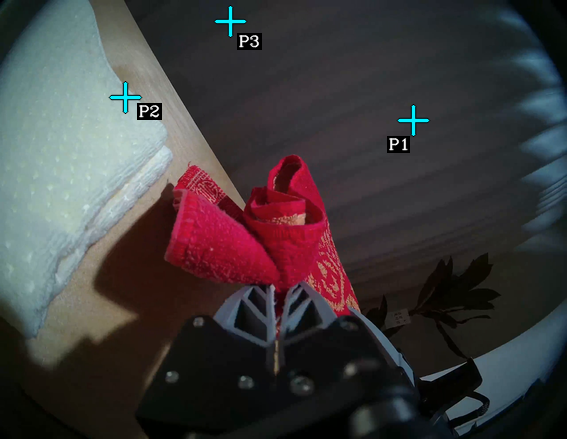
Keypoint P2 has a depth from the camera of 13.2 centimeters.
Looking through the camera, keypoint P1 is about 76.4 centimeters away.
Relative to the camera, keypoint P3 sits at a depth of 60.9 centimeters.
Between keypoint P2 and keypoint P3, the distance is 74.3 centimeters.
